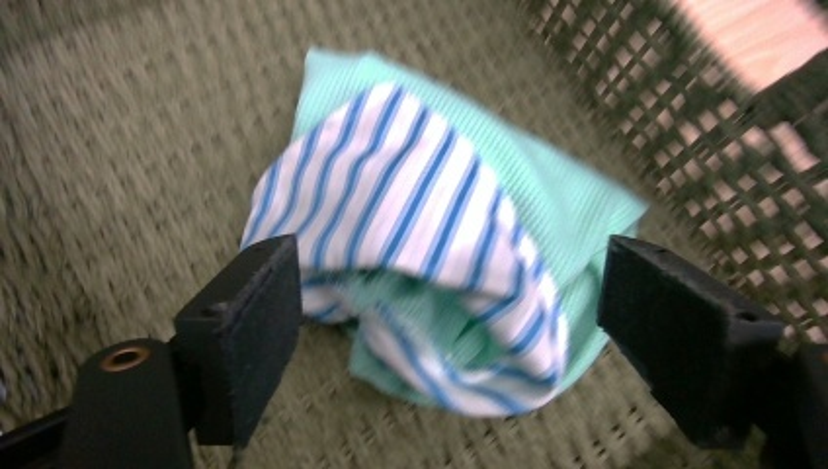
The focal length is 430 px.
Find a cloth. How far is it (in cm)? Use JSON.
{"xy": [452, 223], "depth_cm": 14.6}
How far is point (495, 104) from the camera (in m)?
0.216
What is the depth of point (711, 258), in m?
0.202
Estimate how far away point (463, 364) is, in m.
0.158
